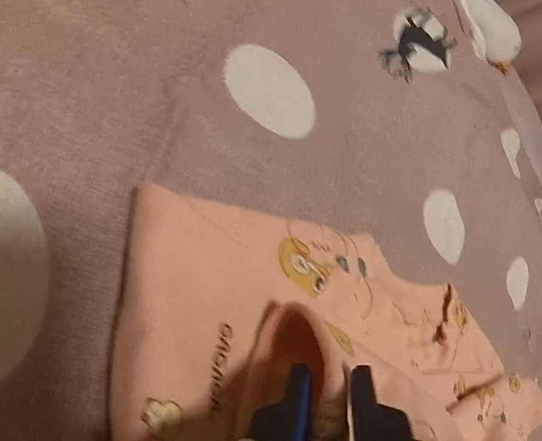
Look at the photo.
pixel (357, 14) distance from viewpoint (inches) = 10.6
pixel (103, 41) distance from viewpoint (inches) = 5.9
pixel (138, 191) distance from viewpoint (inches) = 5.7
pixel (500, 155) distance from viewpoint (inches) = 14.4
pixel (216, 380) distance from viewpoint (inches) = 4.8
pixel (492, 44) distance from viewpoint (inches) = 25.6
